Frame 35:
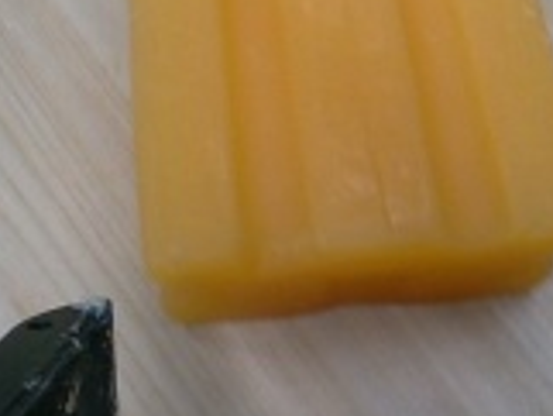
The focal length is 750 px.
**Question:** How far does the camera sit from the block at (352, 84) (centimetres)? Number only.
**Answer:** 12.9

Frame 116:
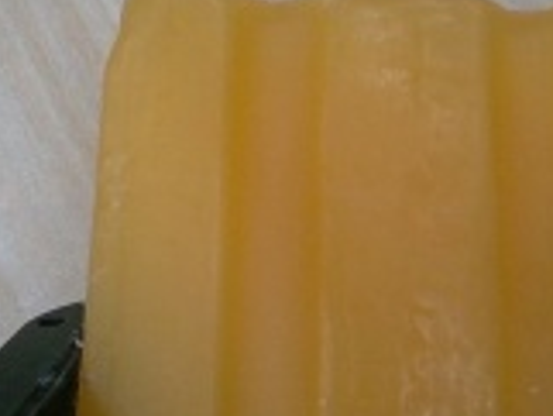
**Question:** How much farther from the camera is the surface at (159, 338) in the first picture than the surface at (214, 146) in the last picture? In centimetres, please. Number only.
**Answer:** 5.5

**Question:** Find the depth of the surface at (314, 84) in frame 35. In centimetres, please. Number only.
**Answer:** 12.9

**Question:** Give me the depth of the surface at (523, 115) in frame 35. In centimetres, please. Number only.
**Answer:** 12.7

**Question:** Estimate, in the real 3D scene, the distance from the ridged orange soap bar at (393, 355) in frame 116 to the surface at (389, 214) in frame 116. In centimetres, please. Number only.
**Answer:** 1.5

